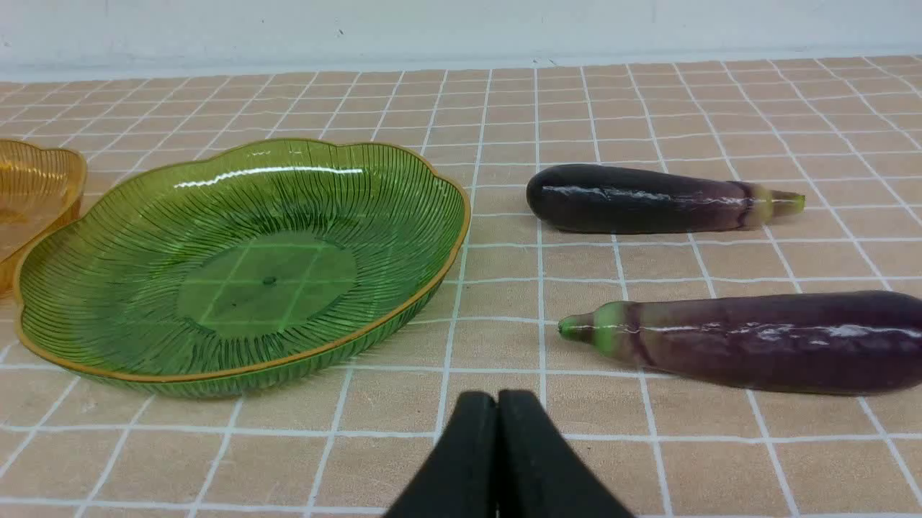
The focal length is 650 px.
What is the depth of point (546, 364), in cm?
33.3
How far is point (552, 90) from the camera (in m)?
0.656
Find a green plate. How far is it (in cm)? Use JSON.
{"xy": [404, 317], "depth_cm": 32.7}
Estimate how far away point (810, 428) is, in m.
0.294
